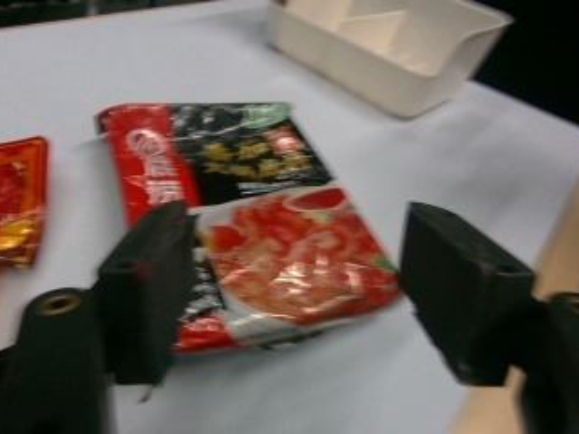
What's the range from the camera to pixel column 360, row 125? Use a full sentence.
Pixel column 360, row 125 sits 384 mm from the camera.

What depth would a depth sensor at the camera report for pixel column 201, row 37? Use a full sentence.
Pixel column 201, row 37 appears at a camera distance of 460 mm.

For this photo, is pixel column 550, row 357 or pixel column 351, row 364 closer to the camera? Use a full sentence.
Measured from the camera, the closer of pixel column 550, row 357 and pixel column 351, row 364 is pixel column 550, row 357.

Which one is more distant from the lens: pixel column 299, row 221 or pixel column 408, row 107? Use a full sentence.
Of pixel column 299, row 221 and pixel column 408, row 107, the camera is farther from pixel column 408, row 107.

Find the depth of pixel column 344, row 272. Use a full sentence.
Measured from the camera, pixel column 344, row 272 is 198 mm away.

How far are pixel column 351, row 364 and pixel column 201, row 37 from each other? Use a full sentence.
The straight-line distance between pixel column 351, row 364 and pixel column 201, row 37 is 411 mm.

